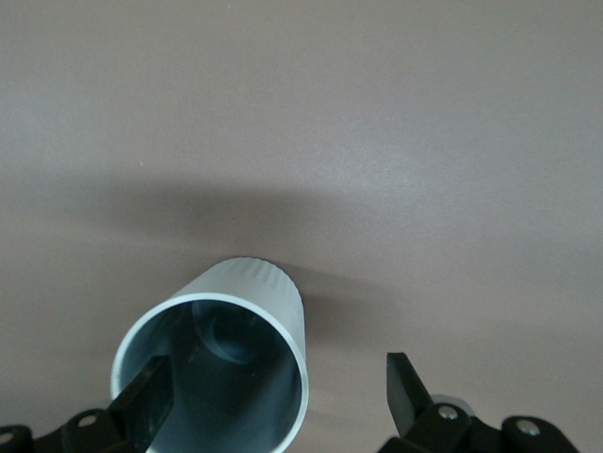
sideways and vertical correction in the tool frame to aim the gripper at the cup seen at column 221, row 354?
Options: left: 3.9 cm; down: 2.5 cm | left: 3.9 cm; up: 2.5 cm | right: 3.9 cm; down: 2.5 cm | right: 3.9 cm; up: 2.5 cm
left: 3.9 cm; down: 2.5 cm
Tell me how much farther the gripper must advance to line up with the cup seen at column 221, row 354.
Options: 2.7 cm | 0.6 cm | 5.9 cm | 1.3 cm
5.9 cm
